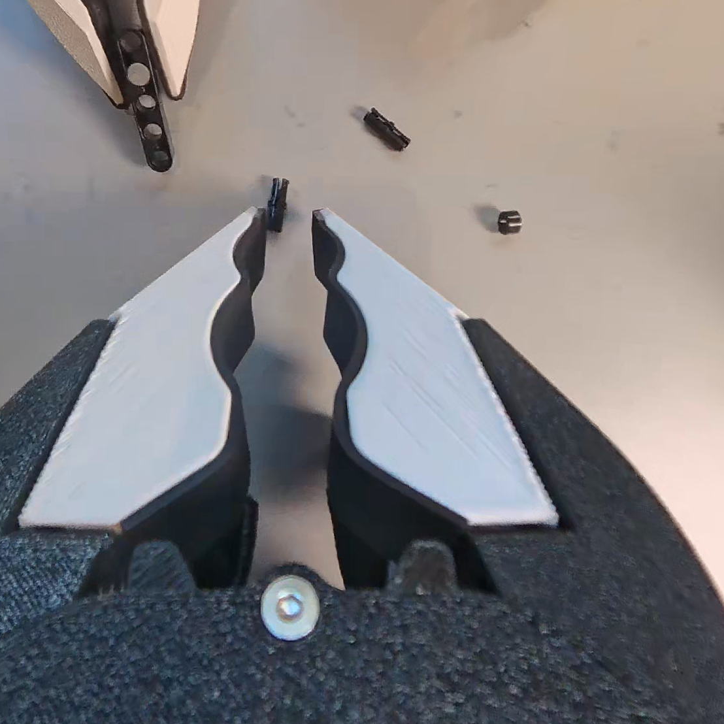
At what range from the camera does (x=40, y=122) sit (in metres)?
0.140

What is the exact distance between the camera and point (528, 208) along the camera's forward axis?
0.167 metres

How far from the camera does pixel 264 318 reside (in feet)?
0.501

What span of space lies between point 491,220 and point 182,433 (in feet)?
0.409

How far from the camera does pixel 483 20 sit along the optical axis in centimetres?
16.5

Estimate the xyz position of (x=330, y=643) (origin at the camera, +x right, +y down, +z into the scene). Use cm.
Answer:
(-0.4, 2.5, 5.5)

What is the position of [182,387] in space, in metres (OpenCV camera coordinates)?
(-0.028, 0.003, 0.080)

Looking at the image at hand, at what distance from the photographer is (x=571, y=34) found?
17.1cm

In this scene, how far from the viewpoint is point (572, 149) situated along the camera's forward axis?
0.558ft

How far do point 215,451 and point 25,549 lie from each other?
24mm

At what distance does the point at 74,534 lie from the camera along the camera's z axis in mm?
63

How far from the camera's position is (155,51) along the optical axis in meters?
0.125

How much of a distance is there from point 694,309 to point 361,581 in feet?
0.424

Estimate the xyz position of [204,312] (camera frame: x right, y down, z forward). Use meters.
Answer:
(-0.029, -0.010, 0.093)

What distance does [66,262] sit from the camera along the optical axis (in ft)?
0.465
